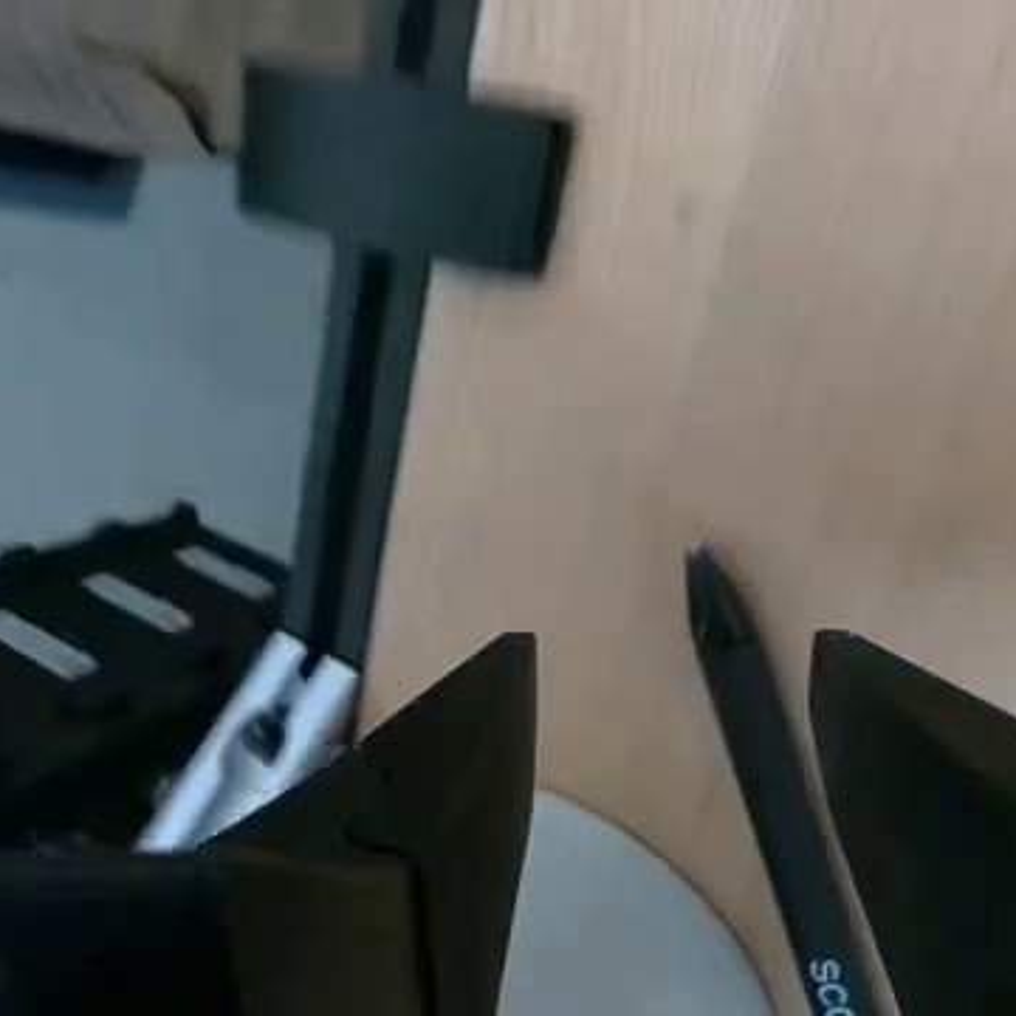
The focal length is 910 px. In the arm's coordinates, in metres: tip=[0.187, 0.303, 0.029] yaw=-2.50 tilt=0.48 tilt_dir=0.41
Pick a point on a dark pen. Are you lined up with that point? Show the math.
Dark pen: pixel (763, 777)
Going straight down, the gripper lands at: (736, 599)
Offset right in the image: about 0.007 m
Offset up in the image: about -0.025 m
Image right, in the arm's axes = (cos(yaw), sin(yaw)) = (cos(-2.50), sin(-2.50)) = (-0.801, -0.598)
Image up, in the arm's axes = (-sin(yaw), cos(yaw)) = (0.598, -0.801)
Move = offset right * image right + offset up * image up = 0.007 * (-0.801, -0.598) + (-0.025) * (0.598, -0.801) = (-0.021, 0.016) m
Target = tip + move = (0.187, 0.303) + (-0.021, 0.016) = (0.166, 0.319) m
Distance to move = sqrt((-0.021)^2 + 0.016^2) = 0.026 m
Lined up (within 0.02 m)? 0.026 >= 0.02, so no
